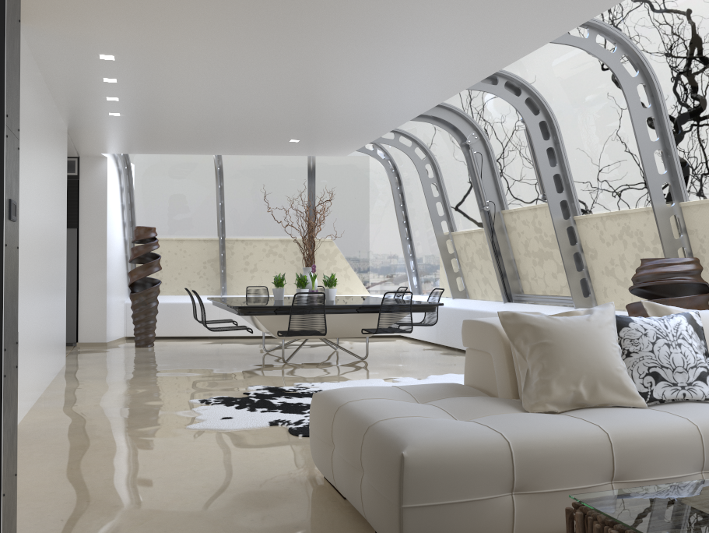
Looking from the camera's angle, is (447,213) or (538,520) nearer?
(538,520)

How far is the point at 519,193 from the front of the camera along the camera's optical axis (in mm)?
8510

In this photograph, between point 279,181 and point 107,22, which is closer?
point 107,22

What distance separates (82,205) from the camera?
10.6m

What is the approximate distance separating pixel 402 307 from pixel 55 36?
4.56m

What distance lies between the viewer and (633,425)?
2.90 metres

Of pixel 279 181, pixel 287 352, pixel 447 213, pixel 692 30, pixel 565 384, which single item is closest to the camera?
pixel 565 384

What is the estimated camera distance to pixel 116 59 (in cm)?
580

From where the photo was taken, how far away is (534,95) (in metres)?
7.39

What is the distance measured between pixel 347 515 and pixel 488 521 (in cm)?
80

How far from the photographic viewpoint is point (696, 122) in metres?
5.70

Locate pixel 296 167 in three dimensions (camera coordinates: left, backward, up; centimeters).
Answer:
(99, -1168, 168)

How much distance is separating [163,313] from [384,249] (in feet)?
12.9

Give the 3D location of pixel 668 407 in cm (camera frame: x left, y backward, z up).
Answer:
(-147, -322, -66)

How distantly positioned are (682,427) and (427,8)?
3.12m

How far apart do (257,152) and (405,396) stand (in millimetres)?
7233

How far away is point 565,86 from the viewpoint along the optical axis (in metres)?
6.95

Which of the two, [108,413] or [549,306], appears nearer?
[108,413]

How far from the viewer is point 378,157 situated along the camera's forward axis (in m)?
11.3

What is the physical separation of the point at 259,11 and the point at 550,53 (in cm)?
314

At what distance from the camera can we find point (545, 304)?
8.50 meters

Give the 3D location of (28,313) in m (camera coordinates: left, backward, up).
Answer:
(2.61, -5.56, -0.38)

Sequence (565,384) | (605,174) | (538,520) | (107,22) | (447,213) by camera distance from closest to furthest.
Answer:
1. (538,520)
2. (565,384)
3. (107,22)
4. (605,174)
5. (447,213)
